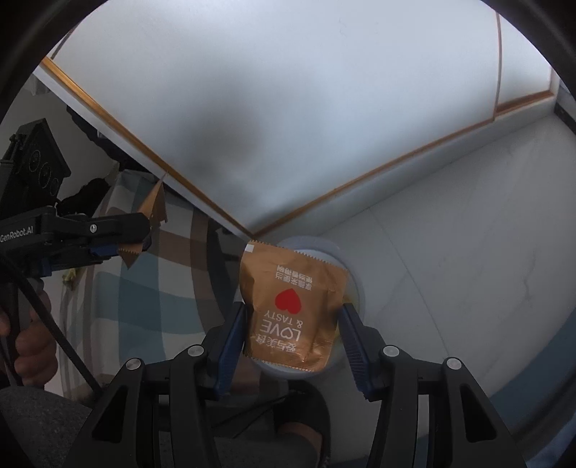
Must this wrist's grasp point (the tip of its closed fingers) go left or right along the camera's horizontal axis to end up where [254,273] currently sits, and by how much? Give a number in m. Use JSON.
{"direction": "left", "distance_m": 0.021}

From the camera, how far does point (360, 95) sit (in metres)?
0.275

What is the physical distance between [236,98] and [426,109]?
1.154 feet

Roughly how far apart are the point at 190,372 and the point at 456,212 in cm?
59.8

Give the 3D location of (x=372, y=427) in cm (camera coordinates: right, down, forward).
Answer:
(17.1, 38.4, 34.2)

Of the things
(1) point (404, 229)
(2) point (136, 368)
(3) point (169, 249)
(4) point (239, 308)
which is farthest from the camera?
(1) point (404, 229)

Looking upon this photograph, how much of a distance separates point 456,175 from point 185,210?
0.679 m

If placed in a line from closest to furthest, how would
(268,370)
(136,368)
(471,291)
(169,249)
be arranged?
(136,368) < (268,370) < (169,249) < (471,291)

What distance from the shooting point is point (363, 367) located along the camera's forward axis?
0.069 m

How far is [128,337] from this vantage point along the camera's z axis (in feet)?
0.579

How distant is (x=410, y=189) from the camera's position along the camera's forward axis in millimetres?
515

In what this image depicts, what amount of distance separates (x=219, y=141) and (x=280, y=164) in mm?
113

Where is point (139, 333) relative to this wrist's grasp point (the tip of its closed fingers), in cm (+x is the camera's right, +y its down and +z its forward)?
(-17.5, 5.9, 6.4)

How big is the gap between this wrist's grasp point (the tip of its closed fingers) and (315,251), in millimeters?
202

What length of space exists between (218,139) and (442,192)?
21.06 inches

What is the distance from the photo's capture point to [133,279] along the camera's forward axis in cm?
23.0

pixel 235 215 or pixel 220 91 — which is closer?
pixel 220 91

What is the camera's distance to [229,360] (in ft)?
0.250

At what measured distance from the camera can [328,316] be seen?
11.1 cm

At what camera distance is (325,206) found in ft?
1.529

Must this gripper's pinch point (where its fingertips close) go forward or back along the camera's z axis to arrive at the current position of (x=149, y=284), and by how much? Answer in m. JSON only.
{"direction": "forward", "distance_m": 0.119}

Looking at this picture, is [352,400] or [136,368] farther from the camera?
[352,400]

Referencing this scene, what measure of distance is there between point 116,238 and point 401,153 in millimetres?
492

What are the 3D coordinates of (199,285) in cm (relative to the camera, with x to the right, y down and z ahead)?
(-15.0, 5.7, 33.1)

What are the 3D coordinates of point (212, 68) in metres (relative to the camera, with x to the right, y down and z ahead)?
(-0.099, -0.220, 0.189)

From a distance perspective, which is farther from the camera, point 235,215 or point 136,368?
point 235,215

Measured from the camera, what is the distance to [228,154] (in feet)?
1.010
